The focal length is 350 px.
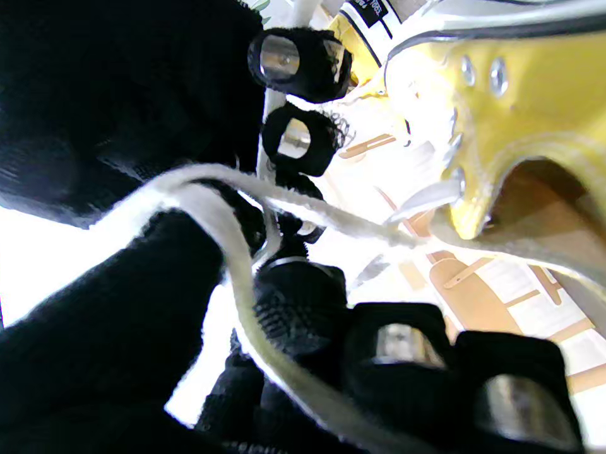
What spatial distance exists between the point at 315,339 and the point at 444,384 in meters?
0.029

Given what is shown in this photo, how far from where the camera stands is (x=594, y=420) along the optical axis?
0.321 meters

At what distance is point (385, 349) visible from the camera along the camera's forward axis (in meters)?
0.072

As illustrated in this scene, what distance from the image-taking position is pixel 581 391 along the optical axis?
1.099 ft

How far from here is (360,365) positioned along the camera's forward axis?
0.235 ft

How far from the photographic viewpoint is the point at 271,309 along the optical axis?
8.3 cm

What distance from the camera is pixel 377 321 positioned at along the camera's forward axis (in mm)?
79

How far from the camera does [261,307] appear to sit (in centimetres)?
8.5

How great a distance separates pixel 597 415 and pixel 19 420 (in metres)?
0.465

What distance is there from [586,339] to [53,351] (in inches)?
18.01

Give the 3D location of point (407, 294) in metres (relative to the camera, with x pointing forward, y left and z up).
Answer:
(0.442, -0.137, -0.089)

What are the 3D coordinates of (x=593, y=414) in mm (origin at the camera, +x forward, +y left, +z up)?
(324, -297, -192)

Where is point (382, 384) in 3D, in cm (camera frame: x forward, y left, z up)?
(6.8, -1.6, -3.2)

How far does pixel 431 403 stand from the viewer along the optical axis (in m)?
0.064

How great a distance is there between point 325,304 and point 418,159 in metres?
0.474

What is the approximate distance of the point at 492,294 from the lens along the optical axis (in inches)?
15.61
